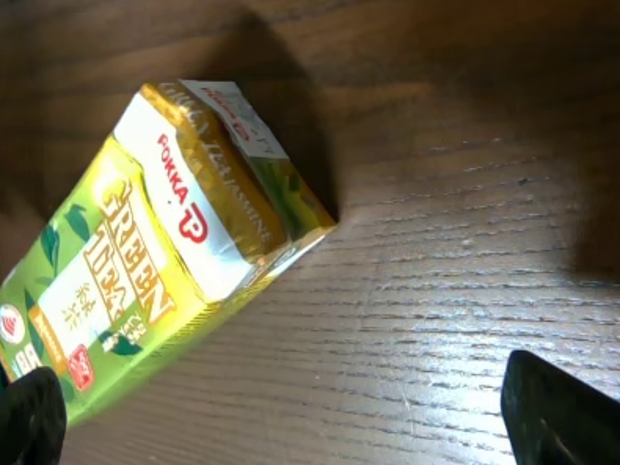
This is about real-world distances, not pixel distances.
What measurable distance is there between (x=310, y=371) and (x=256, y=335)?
0.071 ft

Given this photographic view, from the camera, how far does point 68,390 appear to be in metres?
0.164

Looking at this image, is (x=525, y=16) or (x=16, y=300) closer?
(x=525, y=16)

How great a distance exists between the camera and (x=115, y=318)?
0.472 ft

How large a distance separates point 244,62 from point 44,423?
10.9 cm

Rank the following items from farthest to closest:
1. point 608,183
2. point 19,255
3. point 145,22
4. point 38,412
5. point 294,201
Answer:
point 19,255 → point 145,22 → point 294,201 → point 608,183 → point 38,412

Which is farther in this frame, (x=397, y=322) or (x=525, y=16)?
(x=397, y=322)

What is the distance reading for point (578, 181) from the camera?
114mm

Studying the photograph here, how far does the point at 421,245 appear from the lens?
135 millimetres

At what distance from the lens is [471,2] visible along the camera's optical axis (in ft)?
0.383

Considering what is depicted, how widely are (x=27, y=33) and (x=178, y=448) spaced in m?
0.179

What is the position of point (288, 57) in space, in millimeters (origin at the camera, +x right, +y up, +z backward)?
(-6, 49, -142)

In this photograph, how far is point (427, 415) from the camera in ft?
0.472

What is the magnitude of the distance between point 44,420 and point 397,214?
0.093m

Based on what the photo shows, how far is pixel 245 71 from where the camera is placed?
150 millimetres

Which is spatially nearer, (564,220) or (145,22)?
(564,220)

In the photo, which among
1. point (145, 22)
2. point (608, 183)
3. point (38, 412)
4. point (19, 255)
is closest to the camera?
point (38, 412)

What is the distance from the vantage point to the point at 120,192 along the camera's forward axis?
0.439 feet

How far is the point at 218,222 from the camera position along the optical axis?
11.8 centimetres

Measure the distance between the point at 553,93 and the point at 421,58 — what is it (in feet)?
0.100

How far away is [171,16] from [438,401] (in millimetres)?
141

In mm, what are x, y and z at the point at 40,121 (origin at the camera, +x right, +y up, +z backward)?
(-114, 47, -205)

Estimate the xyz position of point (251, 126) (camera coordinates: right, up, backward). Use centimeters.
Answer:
(-1.7, 3.0, -14.2)
